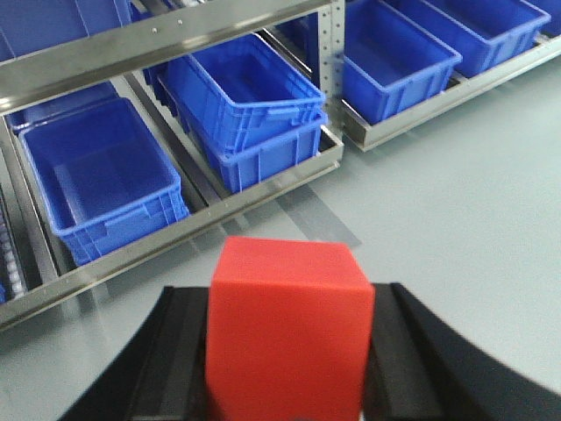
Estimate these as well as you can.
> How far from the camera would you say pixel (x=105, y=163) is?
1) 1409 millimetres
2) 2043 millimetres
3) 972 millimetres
1
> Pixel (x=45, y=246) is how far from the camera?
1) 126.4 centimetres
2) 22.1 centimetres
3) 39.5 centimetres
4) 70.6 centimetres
1
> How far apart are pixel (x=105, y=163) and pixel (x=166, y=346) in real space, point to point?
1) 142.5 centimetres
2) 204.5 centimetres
1
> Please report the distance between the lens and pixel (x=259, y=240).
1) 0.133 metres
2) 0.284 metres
1
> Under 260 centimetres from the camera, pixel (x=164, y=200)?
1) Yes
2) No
1
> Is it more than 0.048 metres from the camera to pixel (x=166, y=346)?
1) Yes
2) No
1
